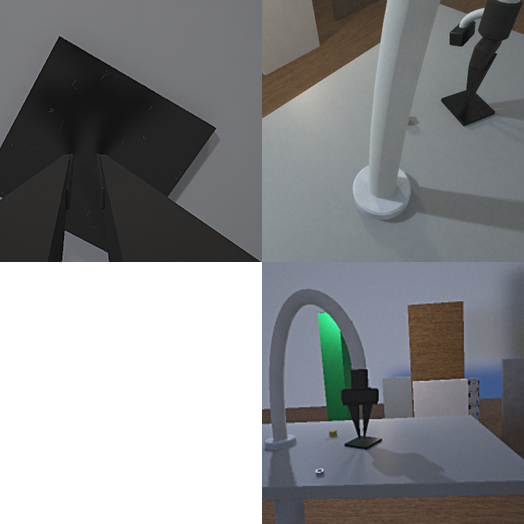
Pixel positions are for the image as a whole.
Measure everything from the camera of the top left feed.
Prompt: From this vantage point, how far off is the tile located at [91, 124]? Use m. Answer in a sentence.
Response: Along the camera's viewing axis, the tile located at [91, 124] is 0.132 meters out.

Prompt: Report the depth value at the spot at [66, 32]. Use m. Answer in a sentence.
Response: The distance from the camera to the spot at [66, 32] is 0.127 meters.

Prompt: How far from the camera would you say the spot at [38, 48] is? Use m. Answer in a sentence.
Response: Seen from the camera, the spot at [38, 48] lies at a depth of 0.127 meters.

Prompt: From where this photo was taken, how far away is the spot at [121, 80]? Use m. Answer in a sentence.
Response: From where the picture was taken, the spot at [121, 80] is about 0.129 meters away.

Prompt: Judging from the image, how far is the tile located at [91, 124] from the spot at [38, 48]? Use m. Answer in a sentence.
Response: The spot at [38, 48] lies at a distance from the tile located at [91, 124] of about 0.042 meters.

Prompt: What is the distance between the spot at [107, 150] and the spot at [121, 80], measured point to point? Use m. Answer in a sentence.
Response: distance from the spot at [107, 150] to the spot at [121, 80] is roughly 0.033 meters

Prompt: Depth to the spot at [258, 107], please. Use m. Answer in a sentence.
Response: From the viewpoint of this photo, the spot at [258, 107] is 0.148 meters away.

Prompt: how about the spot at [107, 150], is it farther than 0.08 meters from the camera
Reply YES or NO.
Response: YES

